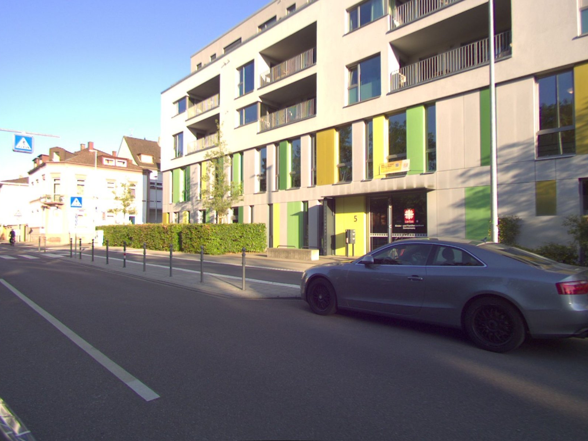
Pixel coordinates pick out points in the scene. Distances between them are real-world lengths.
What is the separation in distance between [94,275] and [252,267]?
19.7ft

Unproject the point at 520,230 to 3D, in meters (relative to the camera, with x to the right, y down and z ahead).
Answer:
(6.07, 0.26, 10.03)

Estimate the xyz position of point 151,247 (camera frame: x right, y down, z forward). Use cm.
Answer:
(-999, 181, 2537)

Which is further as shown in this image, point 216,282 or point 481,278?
point 216,282

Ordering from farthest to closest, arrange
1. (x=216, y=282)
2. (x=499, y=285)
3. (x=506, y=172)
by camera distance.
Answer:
1. (x=506, y=172)
2. (x=216, y=282)
3. (x=499, y=285)

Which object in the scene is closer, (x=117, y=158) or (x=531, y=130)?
(x=531, y=130)

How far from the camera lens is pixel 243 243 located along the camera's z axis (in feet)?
69.2

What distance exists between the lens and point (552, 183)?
12.8 metres

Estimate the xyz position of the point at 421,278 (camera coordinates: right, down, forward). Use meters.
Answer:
(1.76, 0.78, 5.14)

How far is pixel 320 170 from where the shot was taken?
20.1 meters

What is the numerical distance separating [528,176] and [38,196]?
52.3 meters

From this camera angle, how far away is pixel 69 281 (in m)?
11.4

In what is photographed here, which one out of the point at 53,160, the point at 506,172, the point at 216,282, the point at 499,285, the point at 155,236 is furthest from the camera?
the point at 53,160

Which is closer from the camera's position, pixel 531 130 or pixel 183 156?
pixel 531 130

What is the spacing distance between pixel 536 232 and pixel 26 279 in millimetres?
15152

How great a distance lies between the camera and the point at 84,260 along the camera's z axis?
20555 millimetres

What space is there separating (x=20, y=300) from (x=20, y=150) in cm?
1341

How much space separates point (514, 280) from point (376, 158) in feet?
45.1

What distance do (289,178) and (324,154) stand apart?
3169 millimetres

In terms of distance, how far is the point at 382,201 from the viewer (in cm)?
1763

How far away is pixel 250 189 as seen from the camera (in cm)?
2439

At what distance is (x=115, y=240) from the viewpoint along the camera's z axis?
98.6 ft

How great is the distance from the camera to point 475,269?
473cm
